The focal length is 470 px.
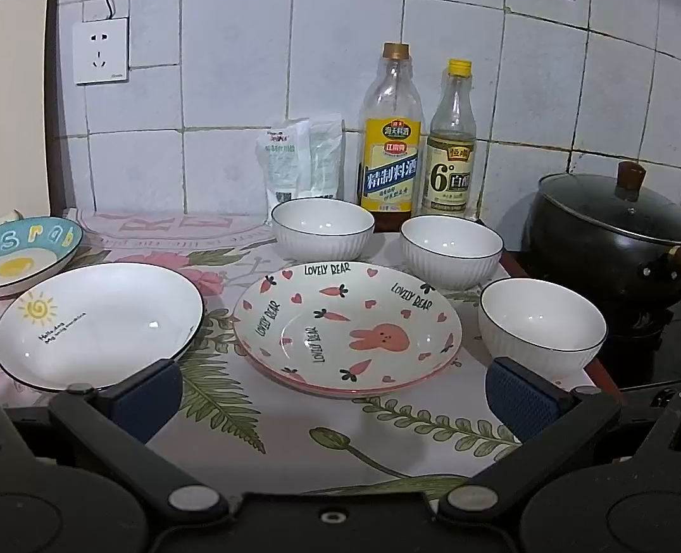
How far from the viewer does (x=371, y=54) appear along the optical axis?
60.4 centimetres

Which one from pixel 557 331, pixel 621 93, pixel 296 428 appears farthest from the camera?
pixel 621 93

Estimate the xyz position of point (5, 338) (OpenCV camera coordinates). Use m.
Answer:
(-0.302, 0.060, 0.346)

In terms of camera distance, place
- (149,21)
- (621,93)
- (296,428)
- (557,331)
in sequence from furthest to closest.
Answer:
(621,93) > (149,21) > (557,331) > (296,428)

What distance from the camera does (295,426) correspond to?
33.7 cm

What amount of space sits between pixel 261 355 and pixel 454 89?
450mm

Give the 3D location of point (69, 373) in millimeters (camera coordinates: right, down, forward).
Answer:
(-234, 87, 355)

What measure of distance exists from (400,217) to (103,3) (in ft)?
1.751

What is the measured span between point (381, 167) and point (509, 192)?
0.241 m

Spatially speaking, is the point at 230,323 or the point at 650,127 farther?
the point at 650,127

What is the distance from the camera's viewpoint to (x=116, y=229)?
0.615 m

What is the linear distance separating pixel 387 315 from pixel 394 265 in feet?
0.417

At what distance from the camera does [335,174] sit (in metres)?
0.650

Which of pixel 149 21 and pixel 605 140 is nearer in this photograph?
pixel 149 21

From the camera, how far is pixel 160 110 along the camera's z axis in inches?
24.12

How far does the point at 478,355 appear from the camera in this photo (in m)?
0.427

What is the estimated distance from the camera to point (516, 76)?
632 millimetres

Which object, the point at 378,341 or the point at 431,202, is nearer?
the point at 378,341

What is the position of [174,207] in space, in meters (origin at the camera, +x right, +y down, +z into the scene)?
(-0.253, -0.104, 0.686)

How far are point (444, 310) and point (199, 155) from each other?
1.398 feet

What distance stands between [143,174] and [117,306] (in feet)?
0.960

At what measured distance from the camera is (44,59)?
1.711 feet

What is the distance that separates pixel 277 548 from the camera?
50mm
